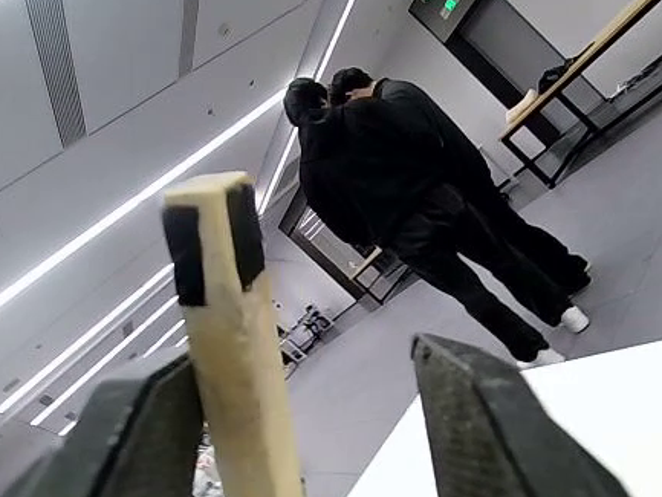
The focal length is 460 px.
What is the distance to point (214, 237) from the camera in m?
0.08

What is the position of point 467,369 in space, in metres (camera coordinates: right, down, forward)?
(0.022, 0.019, 0.073)

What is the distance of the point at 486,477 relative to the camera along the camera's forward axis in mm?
63

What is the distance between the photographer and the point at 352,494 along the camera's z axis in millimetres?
734

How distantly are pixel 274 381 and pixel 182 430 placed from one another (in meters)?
0.02

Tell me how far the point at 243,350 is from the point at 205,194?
2.9 cm

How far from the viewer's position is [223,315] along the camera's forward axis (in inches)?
3.37

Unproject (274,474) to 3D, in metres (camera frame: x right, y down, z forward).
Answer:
(-0.012, 0.047, 0.092)

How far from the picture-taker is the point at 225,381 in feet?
0.28

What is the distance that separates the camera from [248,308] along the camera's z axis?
8.7 centimetres

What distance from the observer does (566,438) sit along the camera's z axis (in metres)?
0.06

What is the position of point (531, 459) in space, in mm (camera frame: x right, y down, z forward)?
(26, 27, 58)

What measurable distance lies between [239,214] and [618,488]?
70 mm

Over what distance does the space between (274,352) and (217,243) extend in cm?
2.9

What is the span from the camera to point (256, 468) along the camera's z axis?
0.09 m

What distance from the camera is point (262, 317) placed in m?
0.09

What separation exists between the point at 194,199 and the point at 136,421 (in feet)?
0.12
